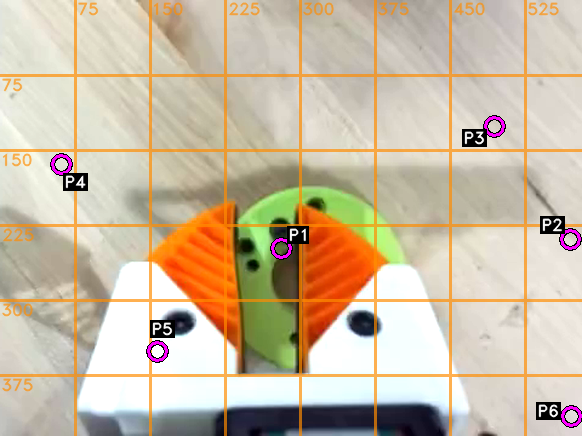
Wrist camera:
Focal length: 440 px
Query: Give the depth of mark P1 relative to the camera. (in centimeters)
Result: 21.0
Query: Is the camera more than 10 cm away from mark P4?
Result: Yes.
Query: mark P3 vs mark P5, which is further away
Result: mark P3
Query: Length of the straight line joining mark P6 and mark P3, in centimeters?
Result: 14.9
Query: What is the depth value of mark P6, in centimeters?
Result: 23.1
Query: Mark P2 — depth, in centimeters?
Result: 22.7
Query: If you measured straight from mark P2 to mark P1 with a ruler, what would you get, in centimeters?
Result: 14.2
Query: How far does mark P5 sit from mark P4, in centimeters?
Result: 14.4
